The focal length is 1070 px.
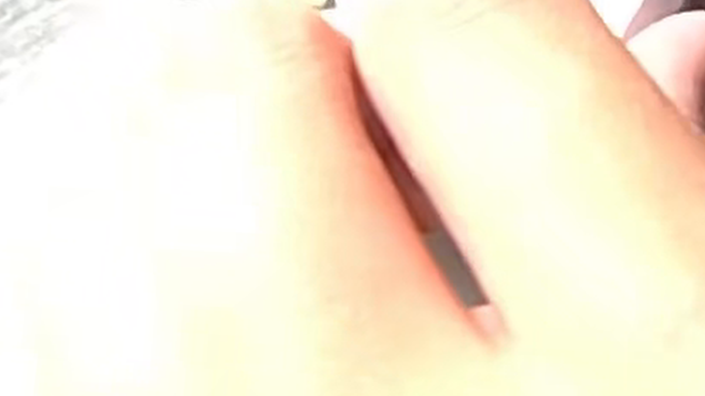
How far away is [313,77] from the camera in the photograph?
0.086 meters

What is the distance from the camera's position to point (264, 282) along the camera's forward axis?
0.073 metres

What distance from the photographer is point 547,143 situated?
0.242 ft

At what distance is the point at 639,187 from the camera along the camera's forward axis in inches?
2.72

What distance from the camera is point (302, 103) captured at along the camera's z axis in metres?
0.083
